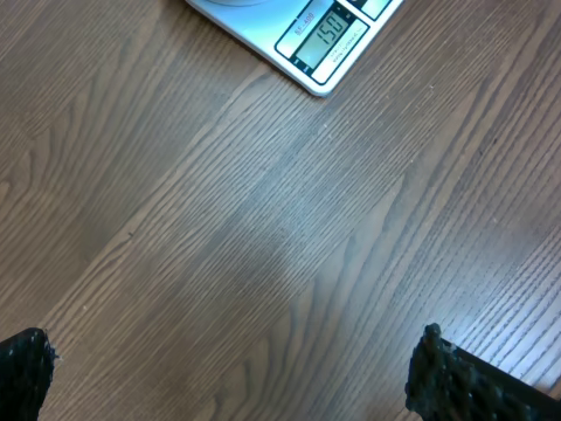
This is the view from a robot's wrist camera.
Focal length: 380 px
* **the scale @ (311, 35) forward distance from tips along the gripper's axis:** 11.5 inches
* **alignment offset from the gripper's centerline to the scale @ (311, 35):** right: 2.7 inches, up: 2.5 inches
